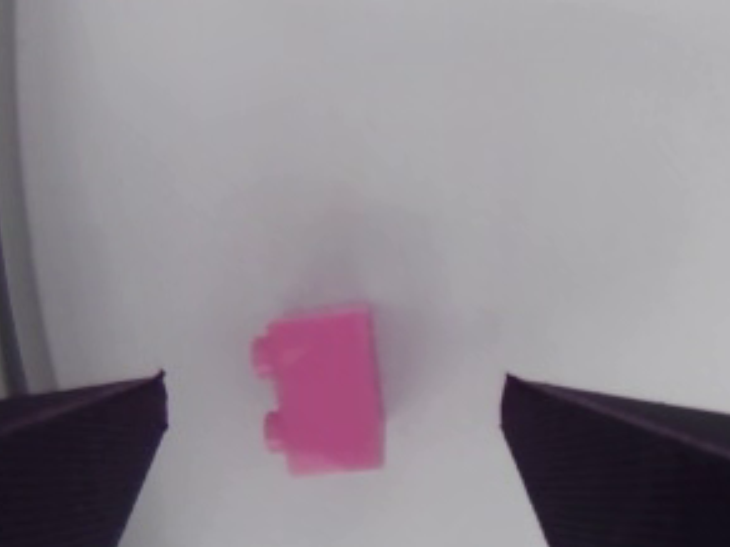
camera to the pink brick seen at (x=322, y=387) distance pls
10.7 centimetres
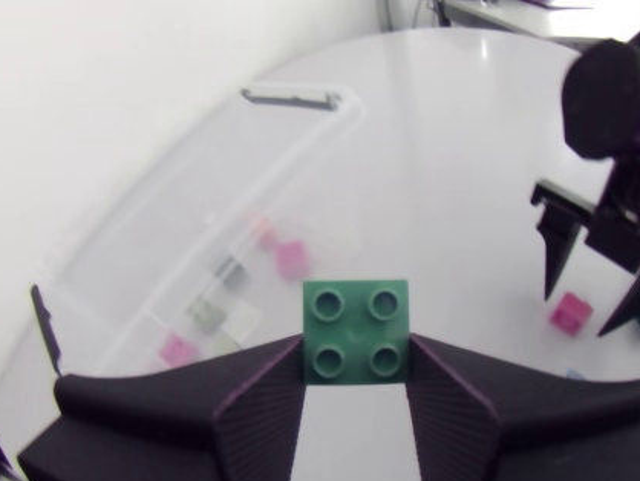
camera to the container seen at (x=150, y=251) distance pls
30.7 centimetres
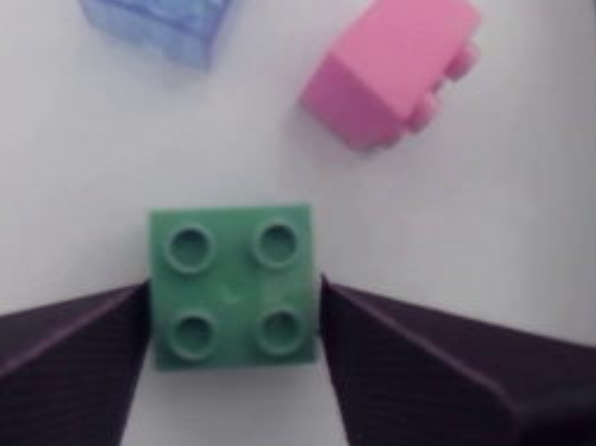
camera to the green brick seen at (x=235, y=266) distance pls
10.1 centimetres
